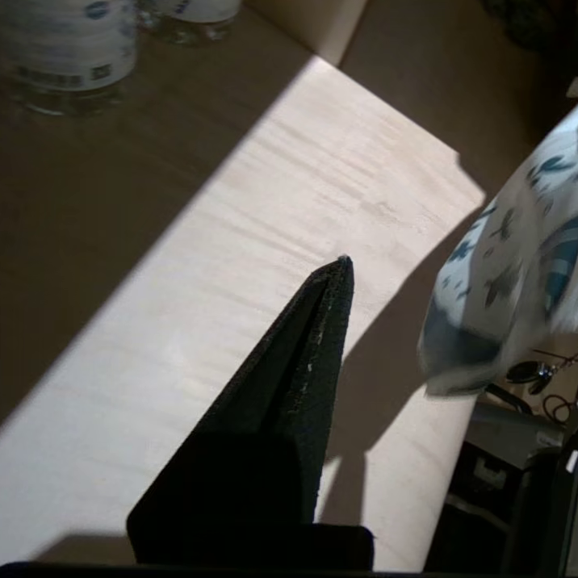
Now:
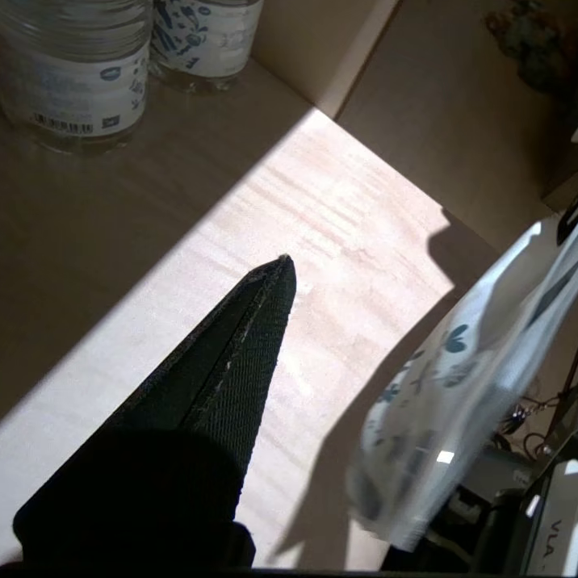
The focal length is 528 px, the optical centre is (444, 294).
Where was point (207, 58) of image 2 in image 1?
[199, 1]
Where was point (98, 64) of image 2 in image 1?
[81, 1]
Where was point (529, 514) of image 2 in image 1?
[569, 470]
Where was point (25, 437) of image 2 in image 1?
[47, 421]
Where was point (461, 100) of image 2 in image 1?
[449, 64]
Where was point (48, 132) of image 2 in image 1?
[32, 89]
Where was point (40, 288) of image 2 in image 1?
[44, 261]
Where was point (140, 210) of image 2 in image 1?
[143, 172]
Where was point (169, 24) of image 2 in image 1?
out of view
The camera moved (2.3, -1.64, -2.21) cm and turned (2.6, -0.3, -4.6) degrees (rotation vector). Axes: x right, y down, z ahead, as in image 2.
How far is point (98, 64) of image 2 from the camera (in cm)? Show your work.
In image 1: (81, 1)
Lens distortion: too large to triangulate
Estimated depth ≈ 24.6 cm
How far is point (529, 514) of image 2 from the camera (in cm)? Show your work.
In image 1: (569, 470)
Lens distortion: small
Corrected for the turn = (569, 470) rotated by (-2.6, 0.3, 4.6) degrees = (558, 507)
Disparity in x = 558 - 529 = 29 px
Pixels from centre = 558 - 444 = 114 px
Depth = (focal length · move right - pixels from centre · move ahead) / disparity = (528 · 2.3 - 114 · (-2.21)) / 29 = (1214.4 - (-251.94)) / 29 = 1466.34 / 29 = 50.6 cm
